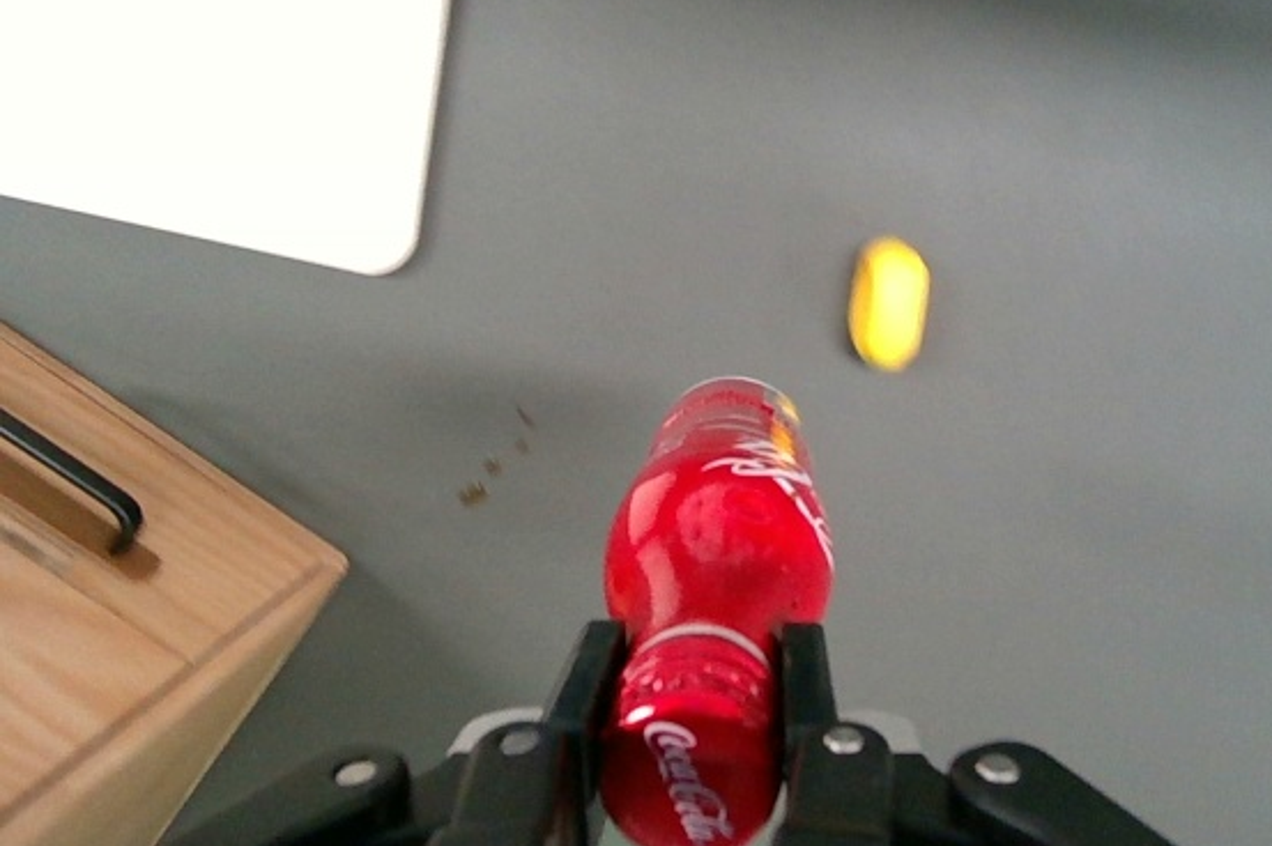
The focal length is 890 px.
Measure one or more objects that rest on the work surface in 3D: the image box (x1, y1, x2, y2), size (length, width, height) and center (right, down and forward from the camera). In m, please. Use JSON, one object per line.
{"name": "yellow oval object", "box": [849, 237, 929, 372], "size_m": [0.086, 0.047, 0.046], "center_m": [0.168, -0.080, 0.576]}

